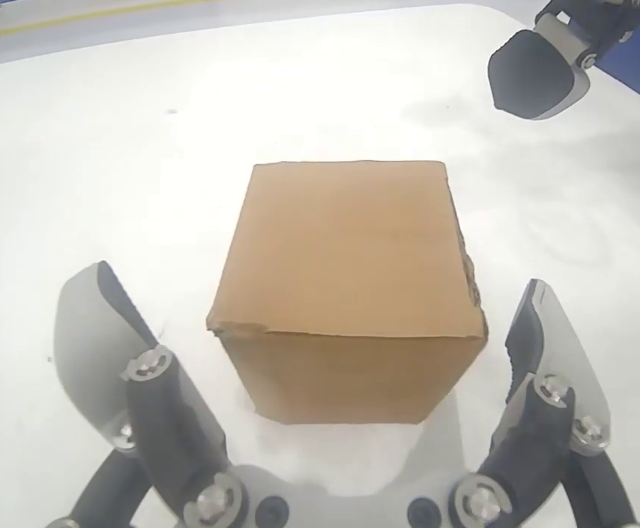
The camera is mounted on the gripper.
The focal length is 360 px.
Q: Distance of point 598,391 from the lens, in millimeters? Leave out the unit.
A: 80
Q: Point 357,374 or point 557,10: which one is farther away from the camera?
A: point 557,10
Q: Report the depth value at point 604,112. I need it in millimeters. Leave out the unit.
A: 330
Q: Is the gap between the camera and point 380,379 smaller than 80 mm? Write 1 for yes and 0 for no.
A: 0
